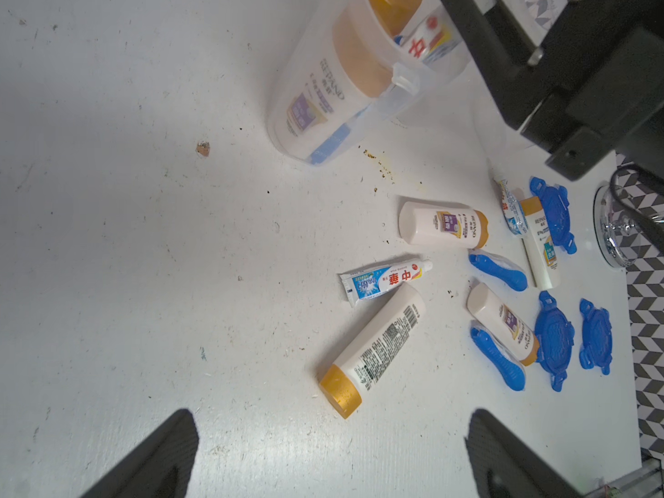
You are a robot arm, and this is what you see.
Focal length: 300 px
**What is the depth gap between the gripper fingertips and the gold cap near (341, 392), along the approach direction only (cm)?**
10.1

**Do I correct left or right to get aligned with the gold cap near (341, 392)?**
right

